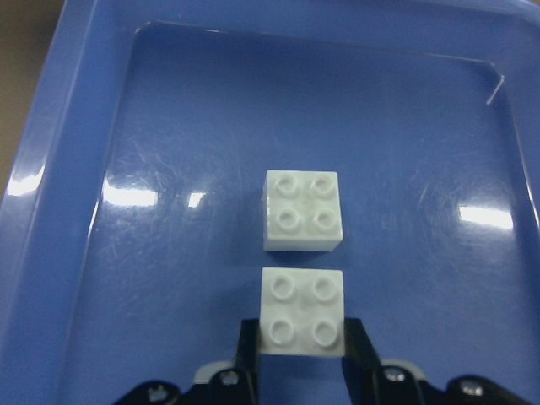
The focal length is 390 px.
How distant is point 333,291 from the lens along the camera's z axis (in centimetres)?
14.8

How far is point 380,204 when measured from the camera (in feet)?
0.647

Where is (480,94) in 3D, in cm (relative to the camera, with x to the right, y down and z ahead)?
(12.3, -6.4, 23.0)

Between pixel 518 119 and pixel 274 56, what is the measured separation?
0.470 feet

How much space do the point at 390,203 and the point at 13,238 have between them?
16.4cm

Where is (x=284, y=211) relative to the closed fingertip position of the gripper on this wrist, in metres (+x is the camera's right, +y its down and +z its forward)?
(-0.006, -0.054, 0.006)

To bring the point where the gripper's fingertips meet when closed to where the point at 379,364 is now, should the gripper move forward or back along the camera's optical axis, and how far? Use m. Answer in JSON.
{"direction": "back", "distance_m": 0.043}

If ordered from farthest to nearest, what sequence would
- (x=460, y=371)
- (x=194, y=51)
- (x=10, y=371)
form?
(x=194, y=51)
(x=460, y=371)
(x=10, y=371)

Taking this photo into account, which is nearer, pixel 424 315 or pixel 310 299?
pixel 310 299

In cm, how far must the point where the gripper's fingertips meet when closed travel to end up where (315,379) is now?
1.8

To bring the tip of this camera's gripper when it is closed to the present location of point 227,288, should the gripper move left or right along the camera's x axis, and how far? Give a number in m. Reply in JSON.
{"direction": "left", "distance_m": 0.031}

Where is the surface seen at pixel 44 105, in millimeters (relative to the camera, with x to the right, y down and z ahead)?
(-95, -41, 164)

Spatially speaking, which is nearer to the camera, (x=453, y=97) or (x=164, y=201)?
(x=164, y=201)

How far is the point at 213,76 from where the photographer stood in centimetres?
21.4

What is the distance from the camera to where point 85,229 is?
174mm

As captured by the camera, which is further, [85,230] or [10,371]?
[85,230]

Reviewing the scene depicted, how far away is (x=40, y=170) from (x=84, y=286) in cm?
5.2

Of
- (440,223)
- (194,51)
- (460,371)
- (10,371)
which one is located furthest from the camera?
(194,51)

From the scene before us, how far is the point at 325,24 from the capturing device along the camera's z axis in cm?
22.4

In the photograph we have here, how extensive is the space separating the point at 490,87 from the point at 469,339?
5.82 inches

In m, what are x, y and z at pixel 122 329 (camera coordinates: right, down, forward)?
(-0.062, 0.053, 0.163)

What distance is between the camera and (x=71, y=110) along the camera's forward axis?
0.552 ft

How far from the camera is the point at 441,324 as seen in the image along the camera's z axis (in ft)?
0.585

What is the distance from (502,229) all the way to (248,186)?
131 mm

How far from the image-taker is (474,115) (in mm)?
224

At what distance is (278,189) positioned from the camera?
0.171m
